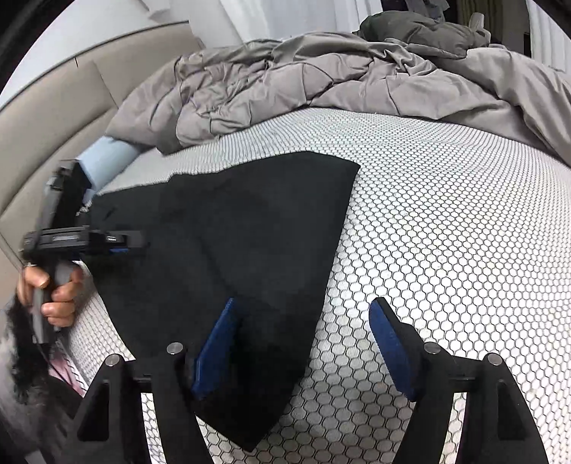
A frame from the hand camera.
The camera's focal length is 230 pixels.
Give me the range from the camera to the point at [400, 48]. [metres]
0.441
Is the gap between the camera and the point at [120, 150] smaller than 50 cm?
No.
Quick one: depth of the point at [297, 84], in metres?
0.573
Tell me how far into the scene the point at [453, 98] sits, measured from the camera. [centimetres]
36.5
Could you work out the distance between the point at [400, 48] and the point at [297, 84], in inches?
12.6
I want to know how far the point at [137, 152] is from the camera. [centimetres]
85.0
